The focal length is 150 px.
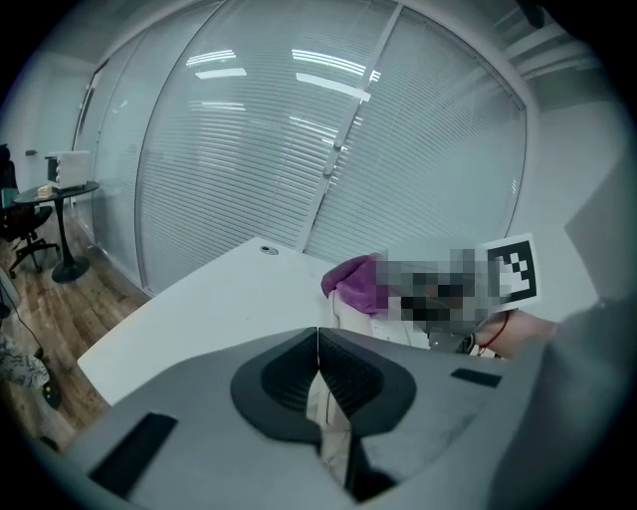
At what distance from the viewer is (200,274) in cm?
27.9

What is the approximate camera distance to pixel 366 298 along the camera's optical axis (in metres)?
0.21

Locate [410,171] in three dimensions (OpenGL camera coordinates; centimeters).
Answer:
(36.9, 33.5, -51.5)

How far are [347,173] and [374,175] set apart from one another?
0.351ft

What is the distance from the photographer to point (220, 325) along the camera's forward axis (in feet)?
0.65

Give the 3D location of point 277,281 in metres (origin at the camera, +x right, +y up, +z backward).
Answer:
(-0.109, -0.070, -0.372)

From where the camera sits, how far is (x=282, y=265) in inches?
18.16

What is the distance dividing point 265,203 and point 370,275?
517 mm

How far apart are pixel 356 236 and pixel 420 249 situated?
315mm

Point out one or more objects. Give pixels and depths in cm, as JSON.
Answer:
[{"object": "telephone", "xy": [348, 316], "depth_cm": 20.9}, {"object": "cloth", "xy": [353, 282], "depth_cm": 23.6}]

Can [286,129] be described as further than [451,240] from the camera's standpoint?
No

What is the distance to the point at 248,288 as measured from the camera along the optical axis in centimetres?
30.7

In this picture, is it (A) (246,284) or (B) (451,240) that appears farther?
(B) (451,240)

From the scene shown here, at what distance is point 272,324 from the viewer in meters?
0.24

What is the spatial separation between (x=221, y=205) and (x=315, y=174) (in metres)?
0.42

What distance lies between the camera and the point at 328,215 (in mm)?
593

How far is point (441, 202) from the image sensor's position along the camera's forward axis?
54.5cm

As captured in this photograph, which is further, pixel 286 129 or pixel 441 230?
pixel 441 230
